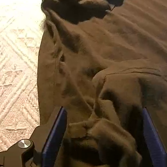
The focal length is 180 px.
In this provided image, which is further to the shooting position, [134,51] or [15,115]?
[134,51]

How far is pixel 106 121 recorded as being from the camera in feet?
0.371

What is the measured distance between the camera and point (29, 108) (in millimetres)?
138

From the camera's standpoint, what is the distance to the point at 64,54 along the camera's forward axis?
165 millimetres

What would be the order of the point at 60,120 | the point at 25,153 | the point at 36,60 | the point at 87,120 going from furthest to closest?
the point at 36,60 > the point at 87,120 > the point at 60,120 > the point at 25,153

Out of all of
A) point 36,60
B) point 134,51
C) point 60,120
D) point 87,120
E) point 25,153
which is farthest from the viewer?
point 134,51

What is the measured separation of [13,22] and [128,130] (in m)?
0.164

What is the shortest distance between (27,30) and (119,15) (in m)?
0.114

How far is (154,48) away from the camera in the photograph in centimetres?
19.3

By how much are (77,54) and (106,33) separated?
5.0cm

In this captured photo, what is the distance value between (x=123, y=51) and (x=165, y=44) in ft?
0.210

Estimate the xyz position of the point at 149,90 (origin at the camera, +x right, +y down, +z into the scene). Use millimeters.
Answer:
(52, 6, 132)

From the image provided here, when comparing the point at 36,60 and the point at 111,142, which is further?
the point at 36,60

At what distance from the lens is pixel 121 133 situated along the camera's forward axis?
10.8 centimetres

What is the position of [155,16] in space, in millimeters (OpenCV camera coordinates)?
(106, -99, 230)

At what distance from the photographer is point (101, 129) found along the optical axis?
0.109 m

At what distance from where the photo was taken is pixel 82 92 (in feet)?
0.483

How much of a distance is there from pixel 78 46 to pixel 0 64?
0.258ft

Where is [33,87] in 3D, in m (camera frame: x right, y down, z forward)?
(-0.044, 0.004, 0.147)

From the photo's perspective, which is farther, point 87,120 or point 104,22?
point 104,22

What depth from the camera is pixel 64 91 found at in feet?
0.481

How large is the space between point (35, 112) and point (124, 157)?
7.6cm

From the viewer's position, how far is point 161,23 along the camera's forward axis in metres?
0.219
